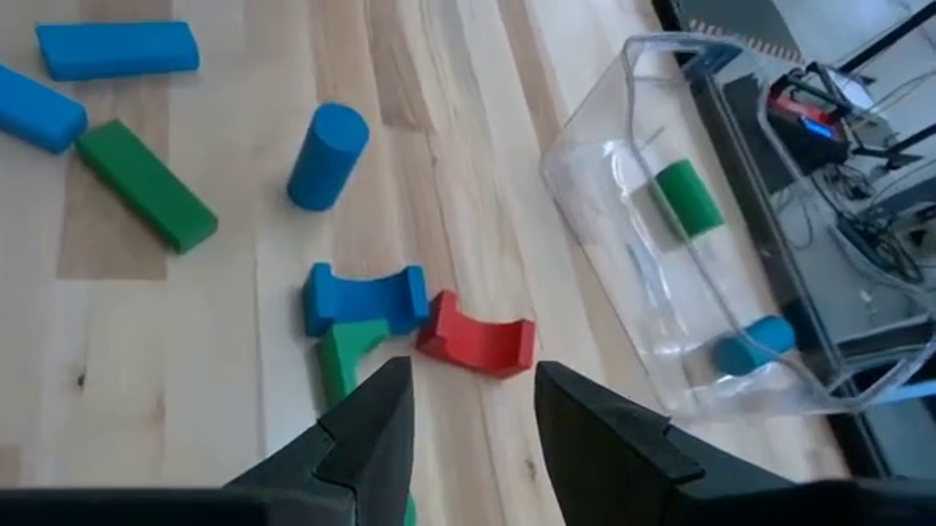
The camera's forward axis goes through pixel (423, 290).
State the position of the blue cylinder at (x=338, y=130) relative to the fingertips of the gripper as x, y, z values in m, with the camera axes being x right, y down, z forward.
(-0.059, -0.099, 0.150)
